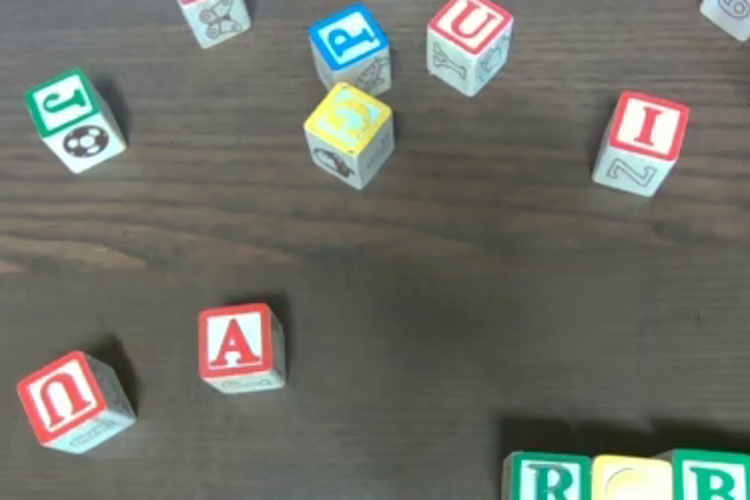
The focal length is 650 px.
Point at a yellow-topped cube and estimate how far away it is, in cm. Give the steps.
Location: (349, 123)
Edges: (317, 107), (384, 160)
Span in pixels = sqrt((384 - 317)**2 + (160 - 107)**2) = 85 px
True span ~ 3.9 cm
Distance from the camera = focal length * true span / span in pixels = 650 * 3.9 / 85 = 29.8 cm
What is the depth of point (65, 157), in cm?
31.5
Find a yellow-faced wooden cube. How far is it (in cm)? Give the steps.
Location: (630, 478)
Edges: (594, 498), (672, 498)
Span in pixels = 672 - 594 = 78 px
True span ~ 2.9 cm
Distance from the camera = focal length * true span / span in pixels = 650 * 2.9 / 78 = 24.2 cm
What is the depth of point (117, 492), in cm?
28.4
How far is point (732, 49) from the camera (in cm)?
32.8
